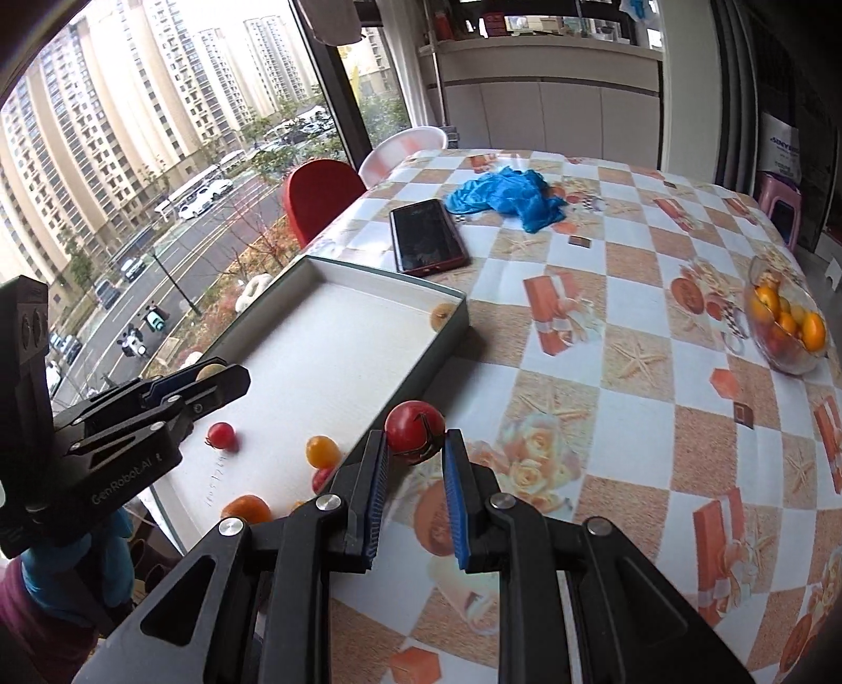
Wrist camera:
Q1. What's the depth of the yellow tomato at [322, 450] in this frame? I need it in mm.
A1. 206 mm.

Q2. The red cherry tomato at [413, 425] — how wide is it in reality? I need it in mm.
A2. 22 mm.

